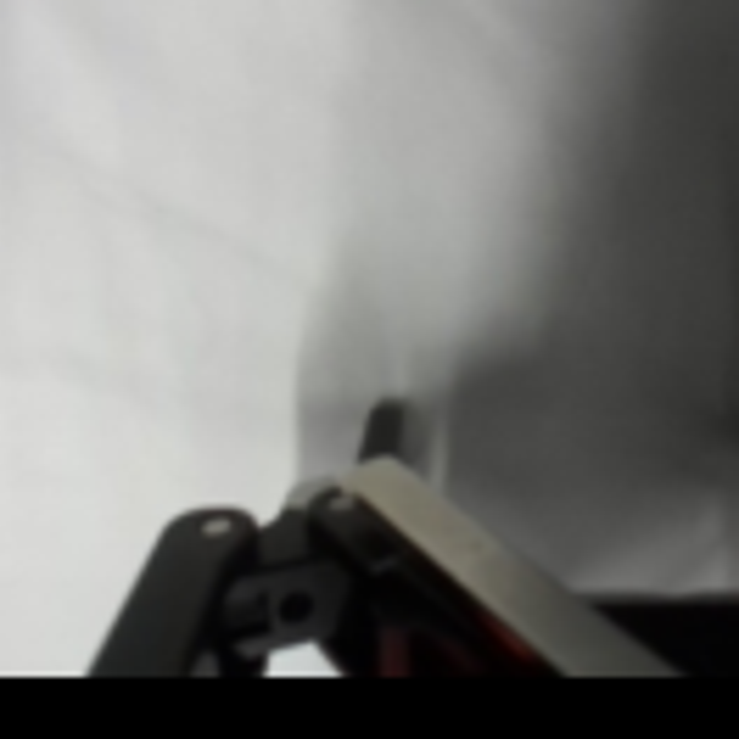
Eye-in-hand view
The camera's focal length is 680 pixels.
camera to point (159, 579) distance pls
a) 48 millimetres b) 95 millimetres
b)
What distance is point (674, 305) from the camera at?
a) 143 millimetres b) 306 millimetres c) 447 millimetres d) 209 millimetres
a)
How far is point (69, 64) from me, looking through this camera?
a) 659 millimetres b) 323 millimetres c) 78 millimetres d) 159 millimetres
d)
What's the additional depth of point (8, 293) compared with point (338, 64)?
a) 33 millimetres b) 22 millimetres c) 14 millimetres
a)
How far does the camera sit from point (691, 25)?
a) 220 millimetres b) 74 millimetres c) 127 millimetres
c)
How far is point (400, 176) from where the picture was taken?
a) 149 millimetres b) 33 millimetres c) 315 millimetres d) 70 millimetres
a)
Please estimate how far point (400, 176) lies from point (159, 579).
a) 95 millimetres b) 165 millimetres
a)
